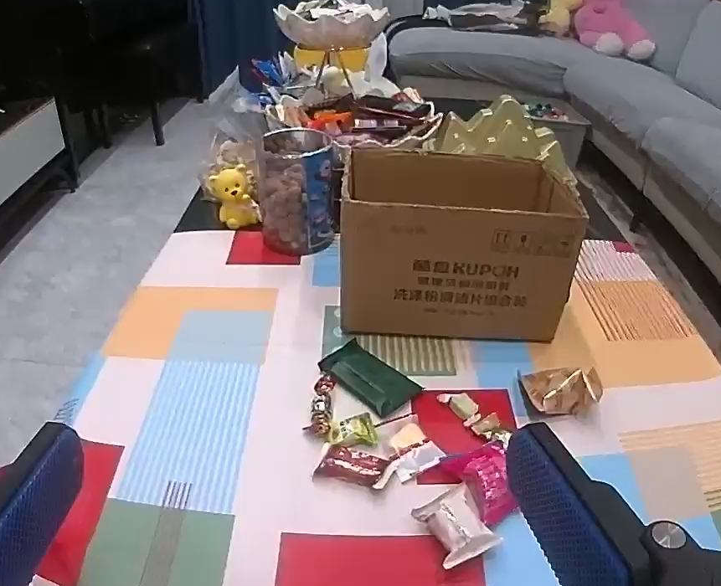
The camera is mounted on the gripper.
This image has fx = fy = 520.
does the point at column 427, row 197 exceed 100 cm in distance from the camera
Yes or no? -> No
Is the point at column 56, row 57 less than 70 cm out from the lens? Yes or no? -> No
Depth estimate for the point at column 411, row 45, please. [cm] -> It's about 202.6 cm away.
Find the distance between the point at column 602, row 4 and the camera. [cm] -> That's 215.3 cm.
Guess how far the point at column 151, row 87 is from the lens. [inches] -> Its depth is about 78.8 in.
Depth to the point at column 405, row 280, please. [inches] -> Somewhere near 19.3 in.
